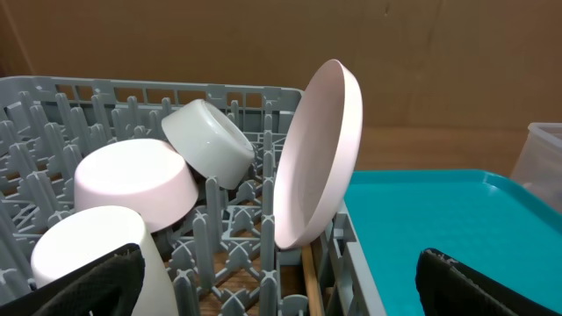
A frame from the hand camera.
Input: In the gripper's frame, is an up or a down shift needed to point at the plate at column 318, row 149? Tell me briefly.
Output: Move down.
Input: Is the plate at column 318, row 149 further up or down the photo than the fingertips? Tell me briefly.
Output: In the photo, the plate at column 318, row 149 appears further up.
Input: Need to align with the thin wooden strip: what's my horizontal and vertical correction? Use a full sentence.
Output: For a straight-on approach to the thin wooden strip, shift the end effector 2.6 cm to the right and 13.2 cm down.
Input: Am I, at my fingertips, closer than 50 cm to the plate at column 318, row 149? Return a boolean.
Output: True
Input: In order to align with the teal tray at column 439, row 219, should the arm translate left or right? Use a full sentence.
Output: The lateral correction needed for the teal tray is to the right.
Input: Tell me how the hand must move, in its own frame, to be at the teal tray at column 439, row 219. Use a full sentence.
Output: The gripper should go 20.3 cm to the right, 16.0 cm down and 22.4 cm forward.
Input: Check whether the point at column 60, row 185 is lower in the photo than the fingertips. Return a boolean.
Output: False.
